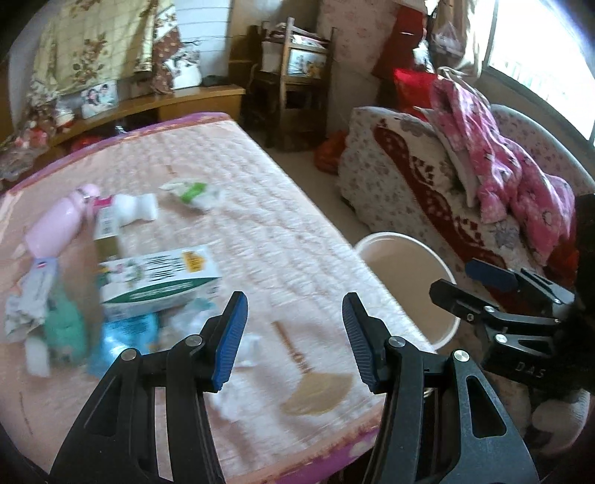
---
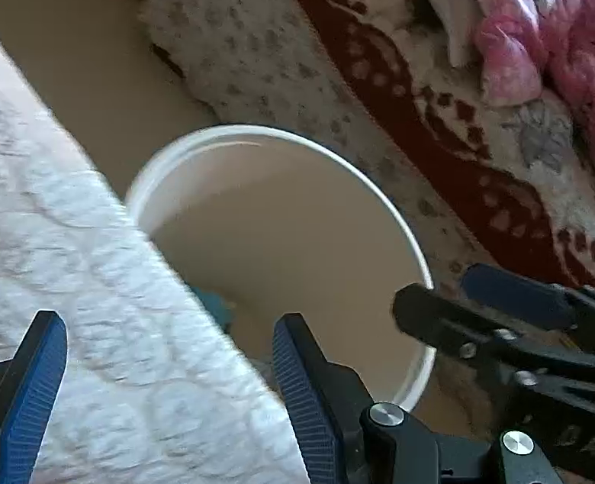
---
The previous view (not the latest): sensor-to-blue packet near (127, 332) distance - 17 cm
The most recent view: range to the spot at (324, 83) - 66 cm
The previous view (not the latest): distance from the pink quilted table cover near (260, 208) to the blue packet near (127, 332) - 24 cm
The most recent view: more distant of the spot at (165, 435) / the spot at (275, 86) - The spot at (275, 86)
